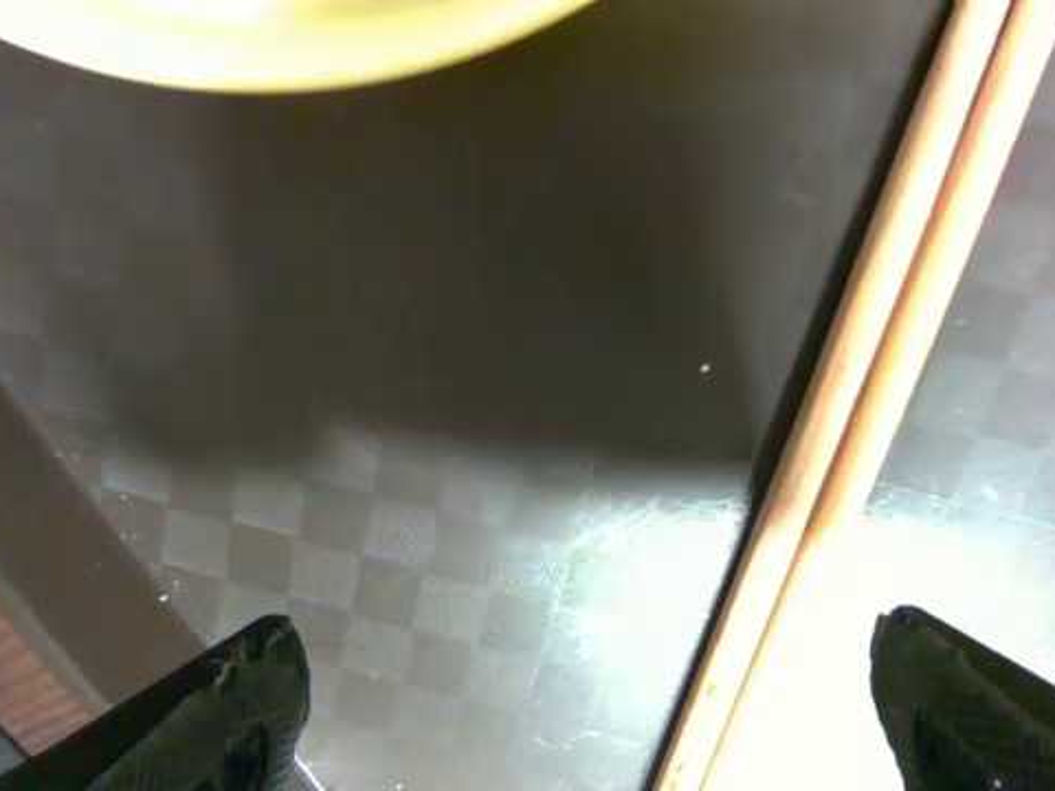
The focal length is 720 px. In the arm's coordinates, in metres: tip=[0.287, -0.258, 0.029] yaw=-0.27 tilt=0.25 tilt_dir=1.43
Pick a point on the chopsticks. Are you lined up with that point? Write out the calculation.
Chopsticks: at (864, 376)
Where the gripper would land: (583, 538)
Gap right in the picture ≈ 0.048 m
Gap up in the picture ≈ 0.032 m
Picture right, in the arm's axes = (cos(yaw), sin(yaw)) = (cos(-0.27), sin(-0.27)) = (0.964, -0.267)
Picture up, in the arm's axes = (-sin(yaw), cos(yaw)) = (0.267, 0.964)
Move = gap right × picture right + gap up × picture up = 0.048 × (0.964, -0.267) + 0.032 × (0.267, 0.964) = (0.055, 0.018) m
Goal = tip + move = (0.287, -0.258) + (0.055, 0.018) = (0.342, -0.240) m
Distance to move = √(0.055² + 0.018²) = 0.058 m
Lined up (within 0.02 m)? 0.058 ≥ 0.02, so no
